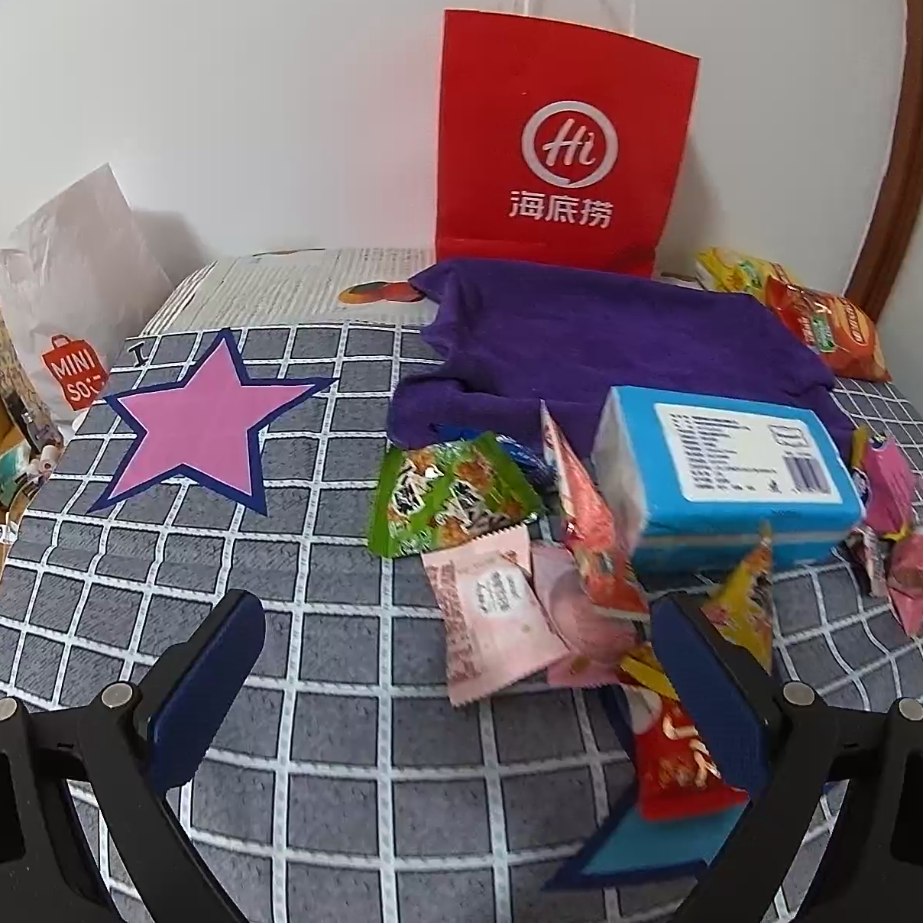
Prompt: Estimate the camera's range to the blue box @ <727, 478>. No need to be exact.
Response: about 20 centimetres

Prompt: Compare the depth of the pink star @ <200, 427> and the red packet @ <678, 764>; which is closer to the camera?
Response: the red packet

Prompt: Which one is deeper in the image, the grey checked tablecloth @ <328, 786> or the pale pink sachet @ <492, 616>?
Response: the pale pink sachet

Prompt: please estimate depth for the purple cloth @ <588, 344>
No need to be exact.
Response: about 37 centimetres

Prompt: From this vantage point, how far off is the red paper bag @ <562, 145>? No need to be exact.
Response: about 33 centimetres

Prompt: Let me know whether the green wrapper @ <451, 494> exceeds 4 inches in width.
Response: no

